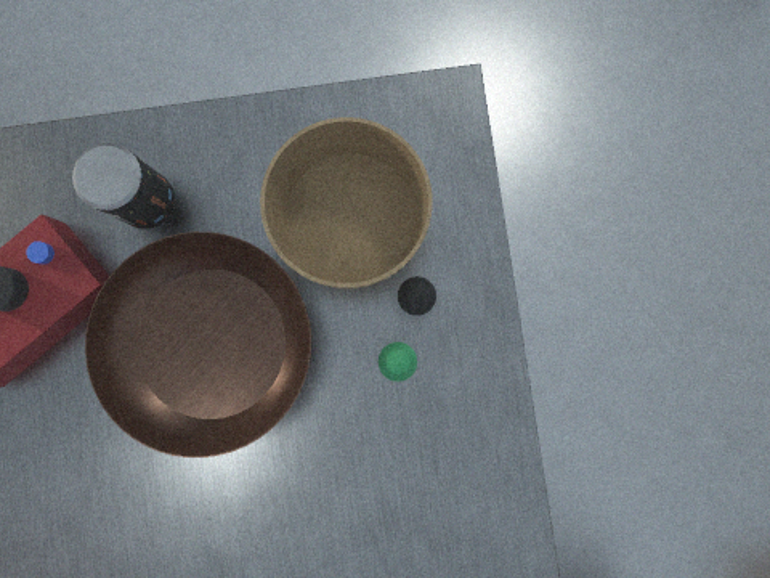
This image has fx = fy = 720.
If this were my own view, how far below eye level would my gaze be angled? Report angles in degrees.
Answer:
around 85°
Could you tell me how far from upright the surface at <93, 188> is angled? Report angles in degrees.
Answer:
around 90°
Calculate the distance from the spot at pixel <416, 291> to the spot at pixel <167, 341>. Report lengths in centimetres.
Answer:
around 28 centimetres
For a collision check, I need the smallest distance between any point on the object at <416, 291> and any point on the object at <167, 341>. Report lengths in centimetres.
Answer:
around 10 centimetres
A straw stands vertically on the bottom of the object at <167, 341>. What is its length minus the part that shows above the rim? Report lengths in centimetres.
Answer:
around 5 centimetres
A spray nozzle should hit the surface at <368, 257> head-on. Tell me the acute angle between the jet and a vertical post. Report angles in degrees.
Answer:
around 0°
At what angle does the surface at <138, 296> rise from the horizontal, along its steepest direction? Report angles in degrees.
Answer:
around 40°
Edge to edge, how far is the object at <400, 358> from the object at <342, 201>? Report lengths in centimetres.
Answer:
around 7 centimetres
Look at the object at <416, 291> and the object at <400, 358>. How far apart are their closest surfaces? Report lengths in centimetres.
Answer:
around 3 centimetres
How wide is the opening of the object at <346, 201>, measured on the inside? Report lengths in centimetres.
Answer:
around 16 centimetres
